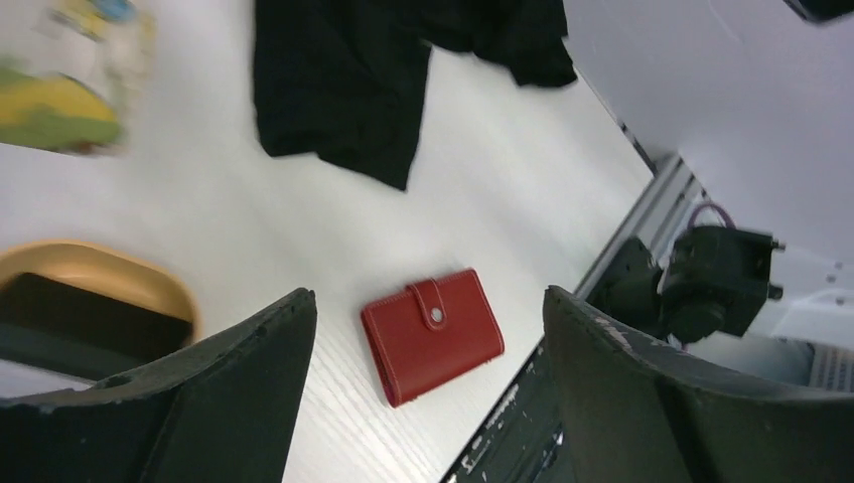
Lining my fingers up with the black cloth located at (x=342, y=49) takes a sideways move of 7 centimeters left.
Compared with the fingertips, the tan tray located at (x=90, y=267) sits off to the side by 19 centimeters left.
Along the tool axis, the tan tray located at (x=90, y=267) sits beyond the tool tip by 6 centimeters.
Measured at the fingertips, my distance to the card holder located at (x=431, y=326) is 18 centimeters.
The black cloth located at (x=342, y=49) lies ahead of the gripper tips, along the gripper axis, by 26 centimeters.
